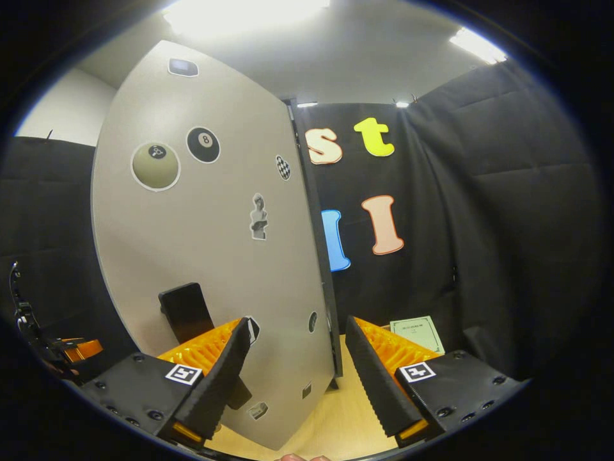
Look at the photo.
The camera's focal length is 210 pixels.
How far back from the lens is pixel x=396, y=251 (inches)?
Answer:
The depth is 36.8 in.
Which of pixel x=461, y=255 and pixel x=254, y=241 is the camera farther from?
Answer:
pixel x=461, y=255
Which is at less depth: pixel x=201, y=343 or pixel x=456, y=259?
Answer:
Pixel x=201, y=343 is nearer the lens.
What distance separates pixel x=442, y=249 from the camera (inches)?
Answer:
Depth: 33.2 in.
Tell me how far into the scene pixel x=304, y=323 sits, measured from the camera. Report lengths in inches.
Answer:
The depth is 12.5 in.
